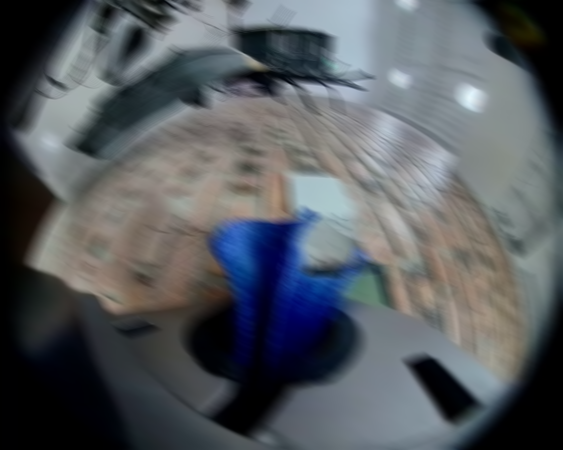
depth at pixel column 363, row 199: 20.2cm
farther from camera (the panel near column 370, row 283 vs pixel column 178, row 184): pixel column 178, row 184
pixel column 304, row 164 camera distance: 26.2cm
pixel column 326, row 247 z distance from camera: 15.0cm
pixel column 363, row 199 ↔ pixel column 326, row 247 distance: 12.1cm
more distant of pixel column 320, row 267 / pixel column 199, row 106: pixel column 199, row 106
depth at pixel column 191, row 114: 85.8cm
